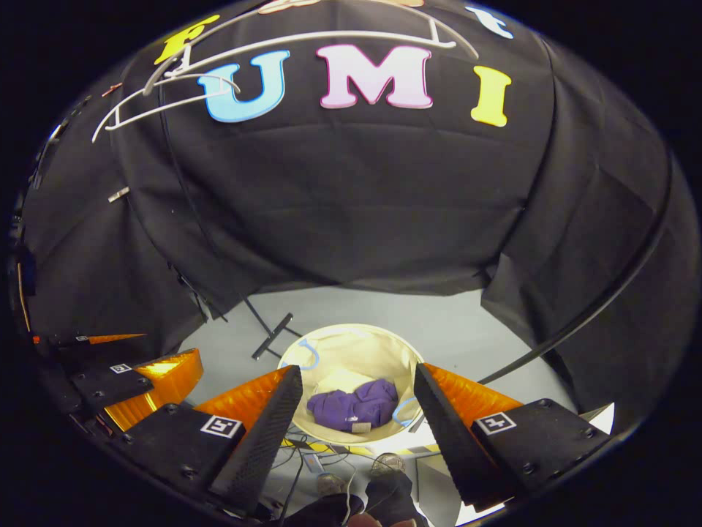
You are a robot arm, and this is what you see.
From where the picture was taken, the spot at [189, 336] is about 1191 millimeters away.
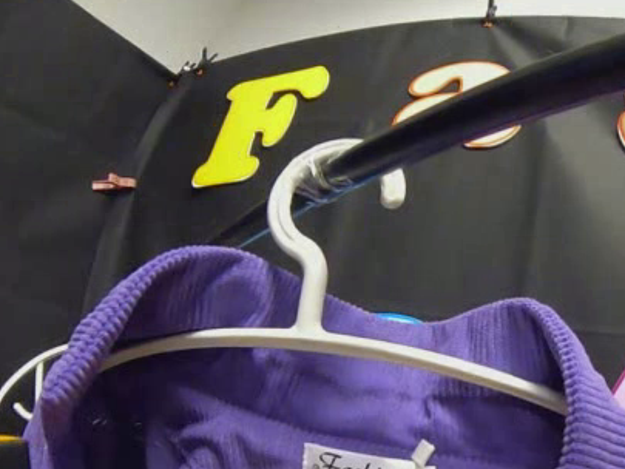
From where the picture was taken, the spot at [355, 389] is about 184 millimeters away.
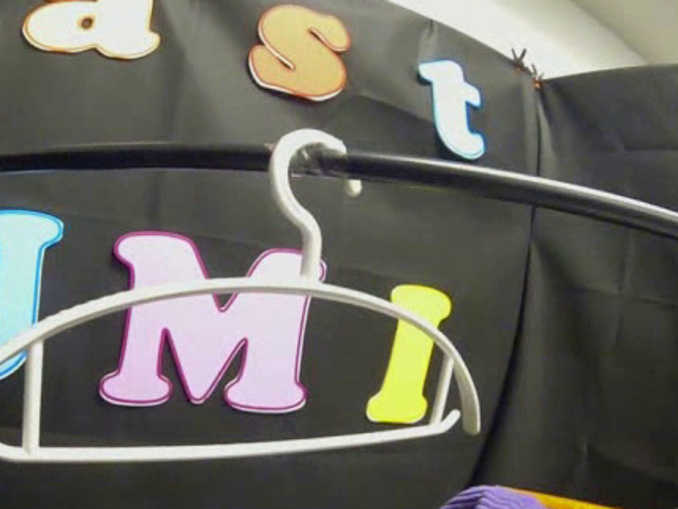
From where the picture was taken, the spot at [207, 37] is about 814 millimeters away.
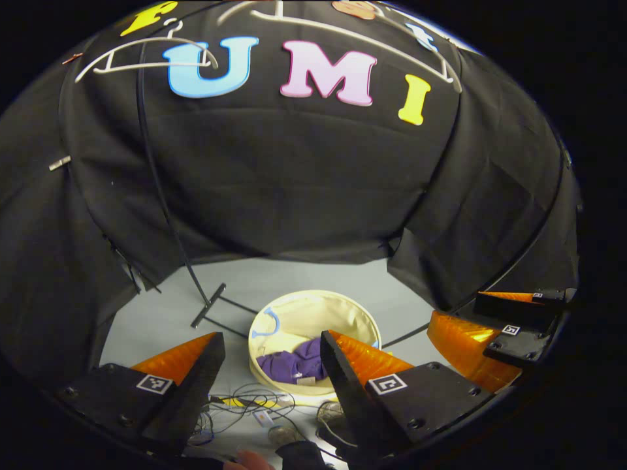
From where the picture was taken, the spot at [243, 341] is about 361 millimeters away.
